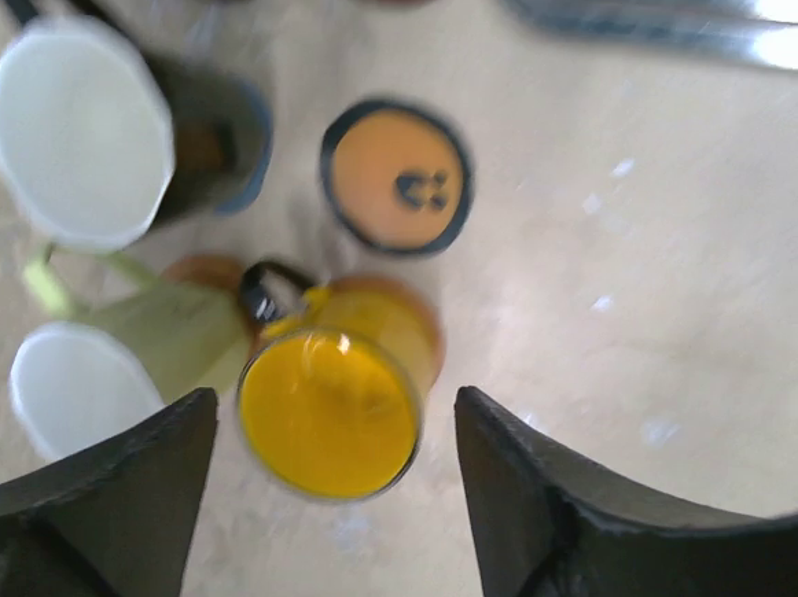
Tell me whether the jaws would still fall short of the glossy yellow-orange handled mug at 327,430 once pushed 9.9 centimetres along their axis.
no

